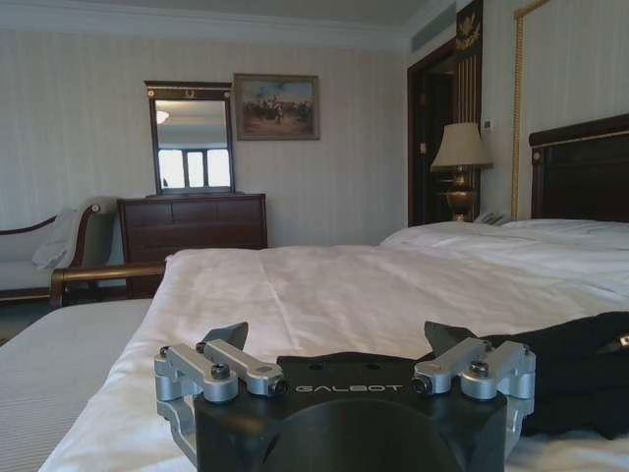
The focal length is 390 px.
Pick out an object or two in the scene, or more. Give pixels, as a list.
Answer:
- shirt (580, 374)

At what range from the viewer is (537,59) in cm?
237.9

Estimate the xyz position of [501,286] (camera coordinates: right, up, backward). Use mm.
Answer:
(480, -117, -1003)

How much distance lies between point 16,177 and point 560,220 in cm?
402.2

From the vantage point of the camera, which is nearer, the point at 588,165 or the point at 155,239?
the point at 588,165

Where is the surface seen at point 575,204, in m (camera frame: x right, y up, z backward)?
(1.441, 0.209, -2.145)

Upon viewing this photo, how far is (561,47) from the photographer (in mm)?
2215

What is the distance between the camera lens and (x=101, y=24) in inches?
128.00

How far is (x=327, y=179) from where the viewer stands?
12.812ft

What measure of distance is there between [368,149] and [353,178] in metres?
0.332

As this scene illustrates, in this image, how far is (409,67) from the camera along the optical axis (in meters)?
3.905

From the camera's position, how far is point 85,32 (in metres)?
3.236

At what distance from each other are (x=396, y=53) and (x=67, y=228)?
3.443 metres

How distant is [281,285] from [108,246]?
110.03 inches

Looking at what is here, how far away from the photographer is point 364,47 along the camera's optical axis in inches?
151.80

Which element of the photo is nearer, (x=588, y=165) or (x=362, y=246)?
(x=362, y=246)

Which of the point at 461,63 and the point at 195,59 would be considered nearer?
the point at 461,63

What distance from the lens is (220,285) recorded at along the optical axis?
1084 mm
